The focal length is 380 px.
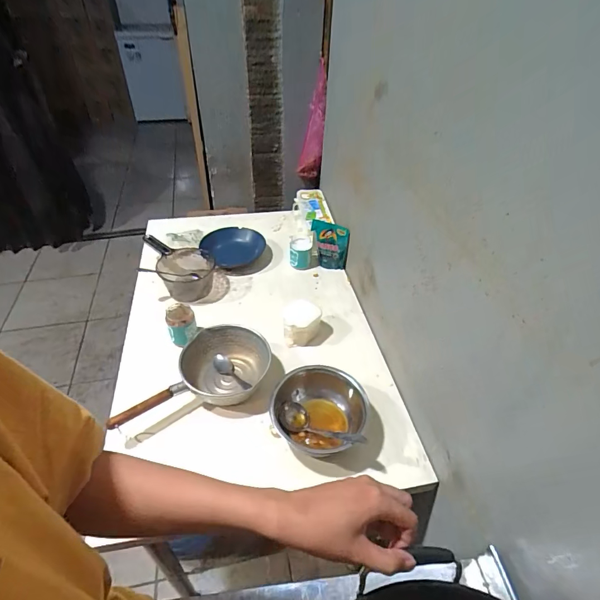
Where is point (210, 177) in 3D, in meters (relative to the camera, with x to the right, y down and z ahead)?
(-0.523, -0.718, 2.236)

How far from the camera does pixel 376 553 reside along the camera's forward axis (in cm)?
33.7

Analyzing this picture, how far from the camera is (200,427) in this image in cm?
77.3

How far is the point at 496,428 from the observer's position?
21.78 inches

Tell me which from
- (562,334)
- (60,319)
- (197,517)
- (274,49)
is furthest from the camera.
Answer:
(60,319)

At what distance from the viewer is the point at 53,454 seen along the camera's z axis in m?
0.324

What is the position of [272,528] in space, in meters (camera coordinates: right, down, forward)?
(-0.024, 0.202, 0.338)

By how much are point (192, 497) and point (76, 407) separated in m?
0.136

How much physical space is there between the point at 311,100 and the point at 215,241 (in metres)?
1.028

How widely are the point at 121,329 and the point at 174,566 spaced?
4.321 ft

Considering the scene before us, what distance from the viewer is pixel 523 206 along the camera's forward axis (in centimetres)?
43.7

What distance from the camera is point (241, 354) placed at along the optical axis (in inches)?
34.53

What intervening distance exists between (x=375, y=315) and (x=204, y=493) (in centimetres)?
69.0

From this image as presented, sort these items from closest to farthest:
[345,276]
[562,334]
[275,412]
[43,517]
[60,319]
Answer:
[43,517], [562,334], [275,412], [345,276], [60,319]

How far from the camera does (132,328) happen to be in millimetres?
1033

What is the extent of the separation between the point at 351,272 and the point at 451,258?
1.782 feet

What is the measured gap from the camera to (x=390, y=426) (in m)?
0.772

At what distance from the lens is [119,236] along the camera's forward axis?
8.133 feet

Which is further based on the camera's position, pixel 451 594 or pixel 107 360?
pixel 107 360

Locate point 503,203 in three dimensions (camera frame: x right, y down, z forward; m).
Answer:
(0.239, -0.114, 0.449)

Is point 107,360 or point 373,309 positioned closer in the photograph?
point 373,309

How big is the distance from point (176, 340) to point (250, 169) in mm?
1433

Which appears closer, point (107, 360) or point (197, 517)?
point (197, 517)
